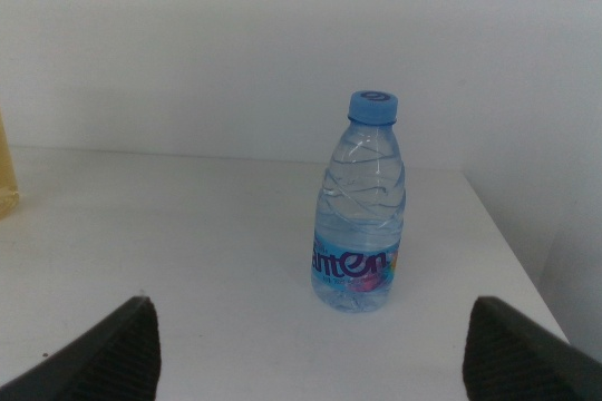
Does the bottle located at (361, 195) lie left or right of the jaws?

right

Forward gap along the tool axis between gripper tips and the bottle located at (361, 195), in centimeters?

23.0 centimeters

